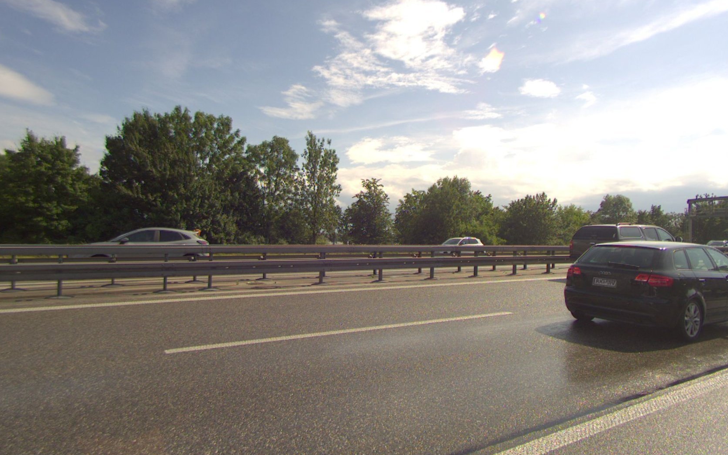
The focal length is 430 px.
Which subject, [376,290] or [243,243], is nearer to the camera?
[376,290]

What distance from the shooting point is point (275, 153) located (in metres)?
40.0

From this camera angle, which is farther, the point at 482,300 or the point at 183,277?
the point at 183,277

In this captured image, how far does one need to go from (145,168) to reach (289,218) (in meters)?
12.9

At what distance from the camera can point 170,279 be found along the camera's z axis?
38.1 feet

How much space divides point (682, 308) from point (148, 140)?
35.9 meters

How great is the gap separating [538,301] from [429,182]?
39.7m

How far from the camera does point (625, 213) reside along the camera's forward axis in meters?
70.6

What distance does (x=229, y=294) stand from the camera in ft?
29.5

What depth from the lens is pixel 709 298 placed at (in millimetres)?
6871

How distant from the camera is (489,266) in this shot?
17992mm

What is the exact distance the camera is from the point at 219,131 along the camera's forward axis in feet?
131

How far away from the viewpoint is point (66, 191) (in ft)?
95.5

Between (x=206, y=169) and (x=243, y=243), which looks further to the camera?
(x=206, y=169)

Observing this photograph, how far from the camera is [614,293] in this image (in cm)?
630

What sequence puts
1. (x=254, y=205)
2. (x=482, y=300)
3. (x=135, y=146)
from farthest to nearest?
(x=254, y=205), (x=135, y=146), (x=482, y=300)

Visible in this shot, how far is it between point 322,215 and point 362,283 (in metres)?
28.6

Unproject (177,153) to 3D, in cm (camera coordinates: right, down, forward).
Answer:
(-1436, -547, 3270)

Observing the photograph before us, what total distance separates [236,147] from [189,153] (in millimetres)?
7807

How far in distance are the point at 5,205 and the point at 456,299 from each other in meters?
30.9

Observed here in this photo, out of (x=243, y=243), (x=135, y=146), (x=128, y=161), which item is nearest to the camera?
(x=243, y=243)

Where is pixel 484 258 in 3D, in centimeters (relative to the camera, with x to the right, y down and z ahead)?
(416, 102, 1497)

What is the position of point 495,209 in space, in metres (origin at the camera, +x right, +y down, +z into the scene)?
(18.28, -2.39, 60.44)
